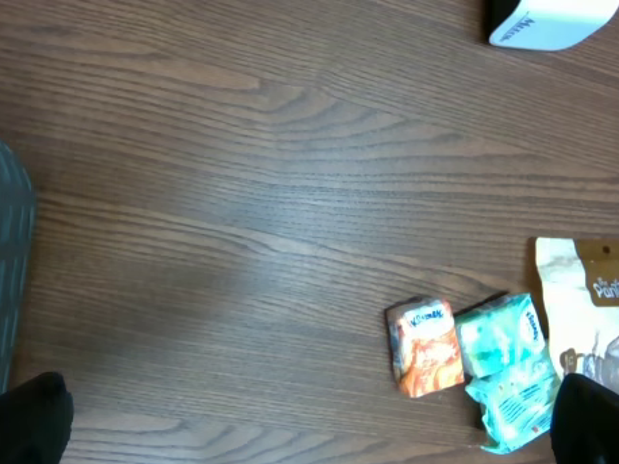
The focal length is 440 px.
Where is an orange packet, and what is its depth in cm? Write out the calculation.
Position in the image: (423, 340)
Edge pixels: (414, 300), (432, 391)
Size in the image = sqrt((432 - 414)^2 + (391 - 300)^2) = 93 px
Actual size ≈ 7.7 cm
Distance = focal length * actual size / size in the image = 440 * 7.7 / 93 = 36.4 cm
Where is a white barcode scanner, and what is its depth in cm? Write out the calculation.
Position in the image: (538, 25)
Edge pixels: (491, 25), (603, 25)
Size in the image = 603 - 491 = 112 px
Actual size ≈ 9.1 cm
Distance = focal length * actual size / size in the image = 440 * 9.1 / 112 = 35.8 cm
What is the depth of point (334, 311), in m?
0.38
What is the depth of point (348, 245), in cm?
37.8
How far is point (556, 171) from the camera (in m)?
0.42
